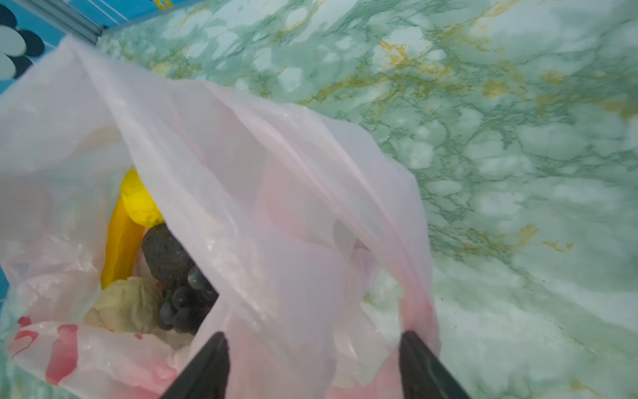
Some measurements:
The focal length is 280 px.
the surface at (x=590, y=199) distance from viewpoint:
17.5 cm
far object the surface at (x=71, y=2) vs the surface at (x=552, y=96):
the surface at (x=71, y=2)
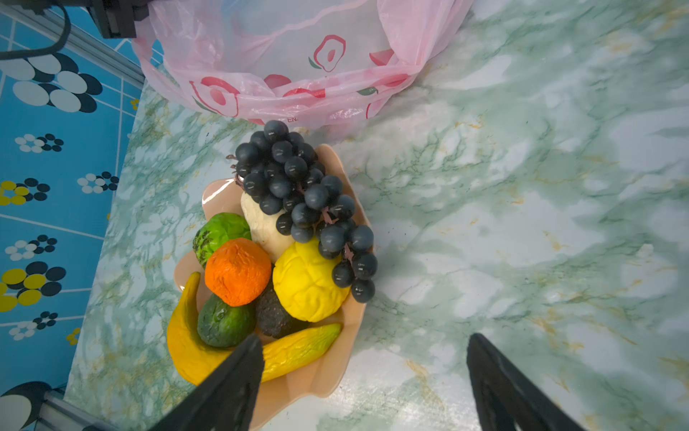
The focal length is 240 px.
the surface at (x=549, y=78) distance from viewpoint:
22.0 cm
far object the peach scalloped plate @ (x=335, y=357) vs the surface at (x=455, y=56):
the surface at (x=455, y=56)
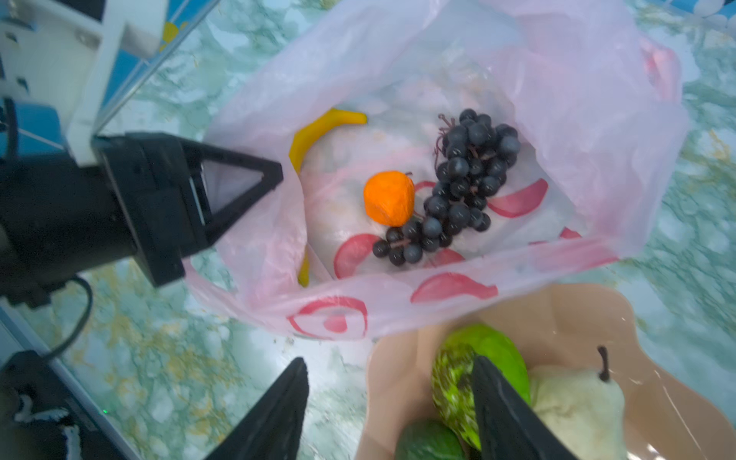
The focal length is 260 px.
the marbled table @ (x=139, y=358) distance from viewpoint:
26.5 cm
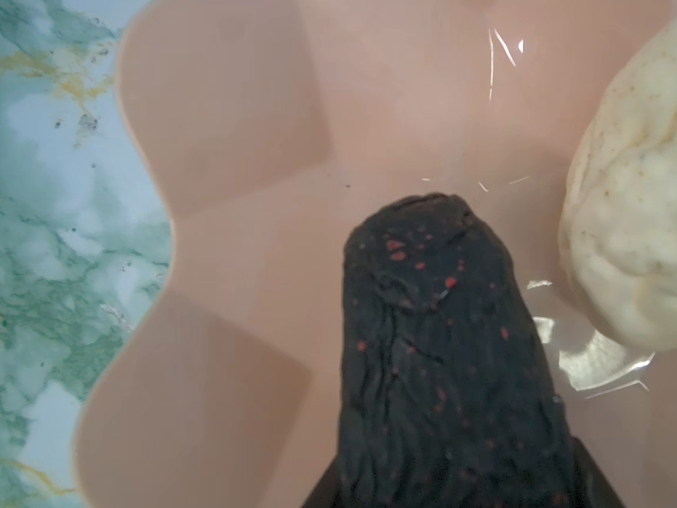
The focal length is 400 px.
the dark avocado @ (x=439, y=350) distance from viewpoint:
6.9 cm
